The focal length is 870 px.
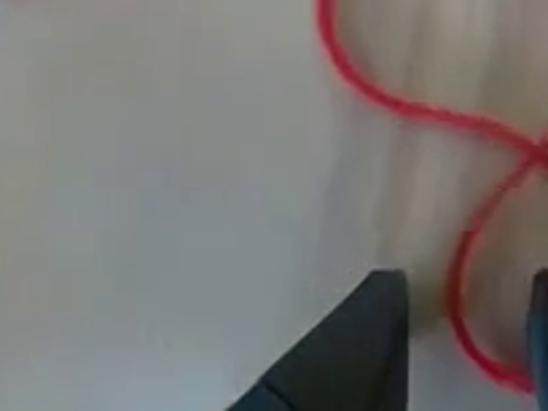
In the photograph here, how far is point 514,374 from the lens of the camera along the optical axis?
11.0 cm

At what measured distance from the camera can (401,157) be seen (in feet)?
0.364

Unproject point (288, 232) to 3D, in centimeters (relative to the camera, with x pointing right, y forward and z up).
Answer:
(0.2, 11.4, -0.3)

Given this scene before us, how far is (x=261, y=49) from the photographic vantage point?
112 millimetres

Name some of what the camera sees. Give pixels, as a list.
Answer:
- red band (468, 353)

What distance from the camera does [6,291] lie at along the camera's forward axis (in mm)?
120

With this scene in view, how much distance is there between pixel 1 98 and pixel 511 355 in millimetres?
74

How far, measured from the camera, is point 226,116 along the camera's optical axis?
0.114m

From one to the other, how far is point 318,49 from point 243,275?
31 mm

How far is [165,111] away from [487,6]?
0.044 metres

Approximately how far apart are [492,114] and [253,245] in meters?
0.035

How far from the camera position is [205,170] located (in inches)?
4.52

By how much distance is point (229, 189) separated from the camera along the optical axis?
114 mm

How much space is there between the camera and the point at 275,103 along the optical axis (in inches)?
4.44

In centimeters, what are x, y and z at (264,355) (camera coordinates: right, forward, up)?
(-0.1, 11.6, -1.9)
